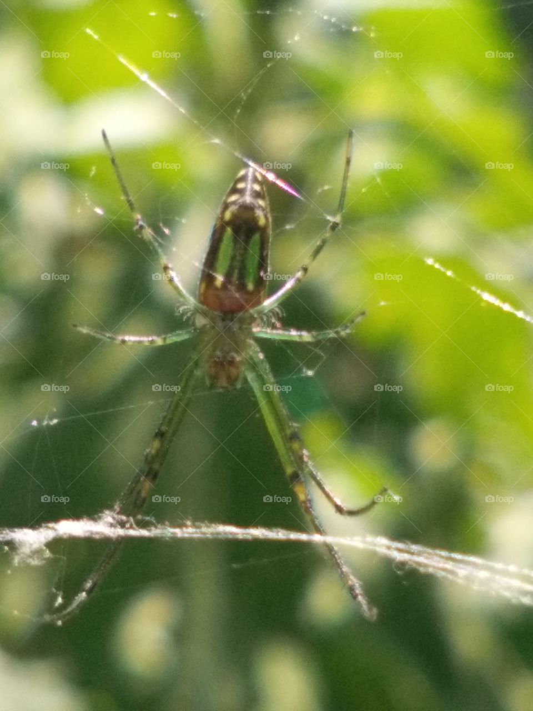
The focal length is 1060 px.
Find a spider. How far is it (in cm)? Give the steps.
Location: (231, 350)
Endpoints: (68, 617), (245, 159)
Apparent size = sqrt((245 - 68)^2 + (617 - 159)^2) = 491 px
Real size: about 2.8 cm
Depth = focal length * real size / apparent size = 1060 * 2.8 / 491 = 6.0 cm
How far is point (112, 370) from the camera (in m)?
0.059
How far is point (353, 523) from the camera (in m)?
0.062
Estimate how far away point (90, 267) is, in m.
0.060
